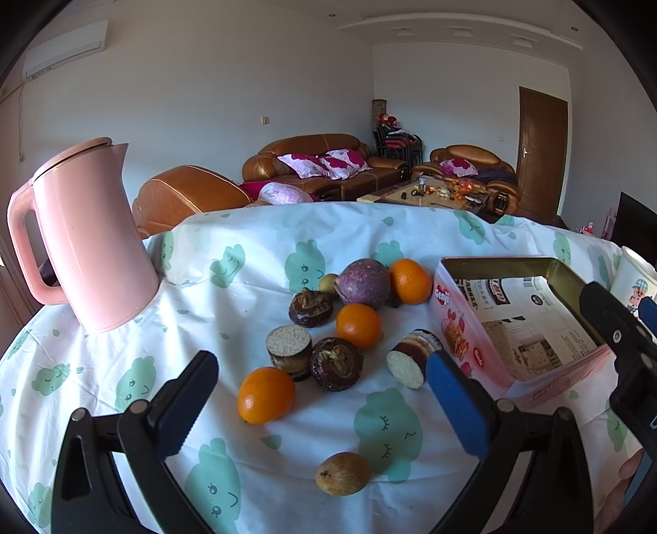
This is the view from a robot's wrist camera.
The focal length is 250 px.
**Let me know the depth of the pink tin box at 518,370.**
~15.5 centimetres

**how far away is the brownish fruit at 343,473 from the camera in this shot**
~9.9 centimetres

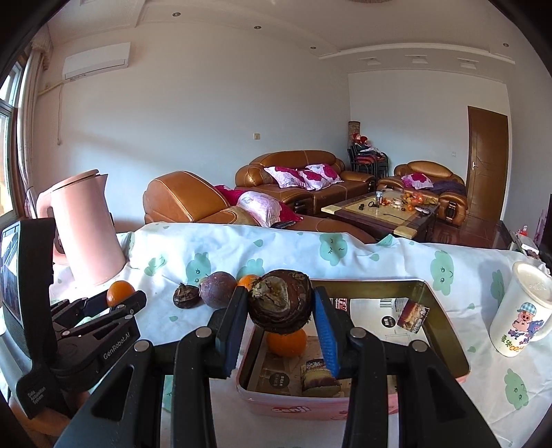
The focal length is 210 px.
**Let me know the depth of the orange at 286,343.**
~18.0 centimetres

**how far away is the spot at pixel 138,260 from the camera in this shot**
~36.3 centimetres

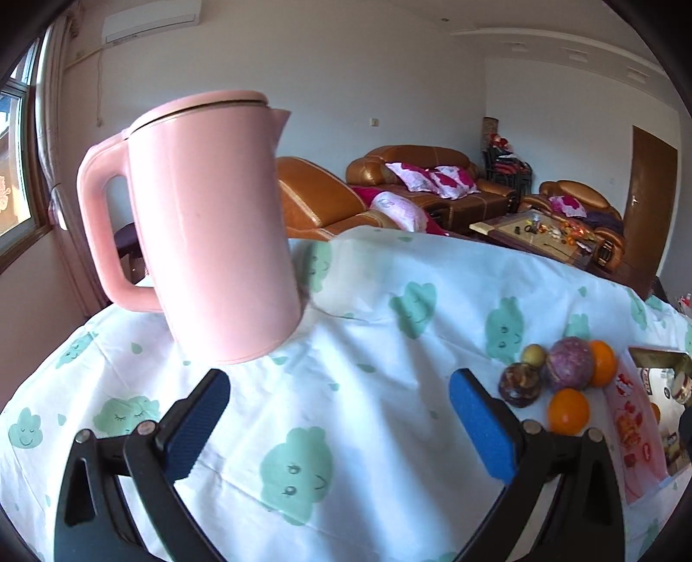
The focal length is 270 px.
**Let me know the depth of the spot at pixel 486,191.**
~273.8 centimetres

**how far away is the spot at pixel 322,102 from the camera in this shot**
~193.5 centimetres

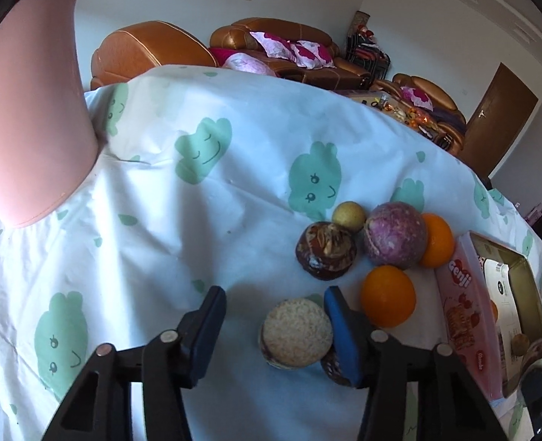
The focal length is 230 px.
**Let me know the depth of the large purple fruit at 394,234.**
~13.1 centimetres

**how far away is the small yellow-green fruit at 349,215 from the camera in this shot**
~15.9 centimetres

